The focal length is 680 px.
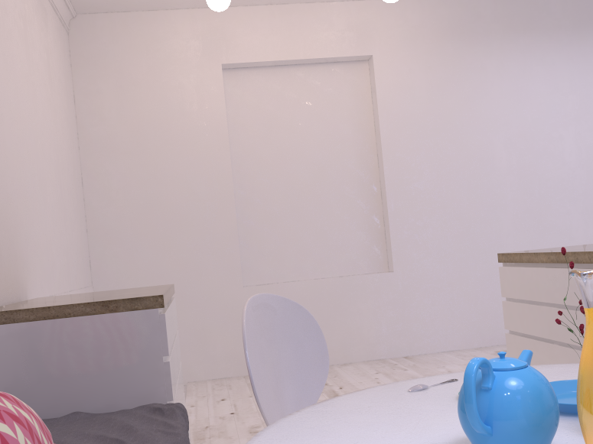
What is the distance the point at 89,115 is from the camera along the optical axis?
525cm

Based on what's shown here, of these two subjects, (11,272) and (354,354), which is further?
(354,354)

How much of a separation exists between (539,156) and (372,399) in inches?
191

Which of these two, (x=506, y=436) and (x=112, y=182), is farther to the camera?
(x=112, y=182)

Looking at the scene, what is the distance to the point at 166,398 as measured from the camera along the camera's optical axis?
2.30 metres

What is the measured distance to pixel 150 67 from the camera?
17.5ft

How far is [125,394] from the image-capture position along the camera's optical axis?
228cm

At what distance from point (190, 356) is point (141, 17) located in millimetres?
2682

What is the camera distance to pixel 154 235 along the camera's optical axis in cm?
527

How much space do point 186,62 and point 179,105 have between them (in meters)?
0.34

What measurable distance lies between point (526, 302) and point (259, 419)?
166 cm

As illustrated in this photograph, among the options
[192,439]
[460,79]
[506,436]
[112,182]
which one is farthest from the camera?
[460,79]

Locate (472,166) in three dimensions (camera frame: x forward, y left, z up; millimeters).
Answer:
(5673, -1459, 455)

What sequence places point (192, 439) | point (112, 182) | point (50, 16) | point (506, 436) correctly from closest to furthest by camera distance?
point (506, 436), point (192, 439), point (50, 16), point (112, 182)

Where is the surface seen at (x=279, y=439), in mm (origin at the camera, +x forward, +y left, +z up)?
(1150, 29, -374)

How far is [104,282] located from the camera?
519 centimetres

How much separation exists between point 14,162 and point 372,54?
3254mm

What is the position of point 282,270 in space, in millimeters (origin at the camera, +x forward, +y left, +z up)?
(5535, 113, -401)

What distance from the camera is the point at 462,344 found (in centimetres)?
558

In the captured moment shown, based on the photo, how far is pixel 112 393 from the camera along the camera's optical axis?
228 cm

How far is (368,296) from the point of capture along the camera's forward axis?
5.49 metres

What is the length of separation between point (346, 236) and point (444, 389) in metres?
4.22

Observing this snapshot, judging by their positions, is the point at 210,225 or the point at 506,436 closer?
the point at 506,436
